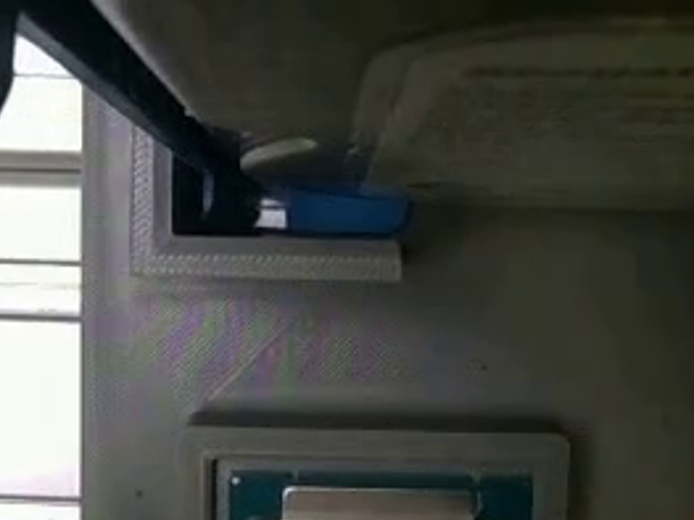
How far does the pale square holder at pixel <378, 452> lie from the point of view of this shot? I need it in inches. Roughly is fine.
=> 6 in
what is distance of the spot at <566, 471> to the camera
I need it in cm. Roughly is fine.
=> 15 cm
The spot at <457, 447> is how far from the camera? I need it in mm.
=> 155 mm
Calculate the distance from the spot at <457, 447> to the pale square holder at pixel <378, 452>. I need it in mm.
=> 12 mm
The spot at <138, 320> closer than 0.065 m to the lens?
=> no
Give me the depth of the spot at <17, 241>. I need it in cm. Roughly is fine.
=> 17 cm
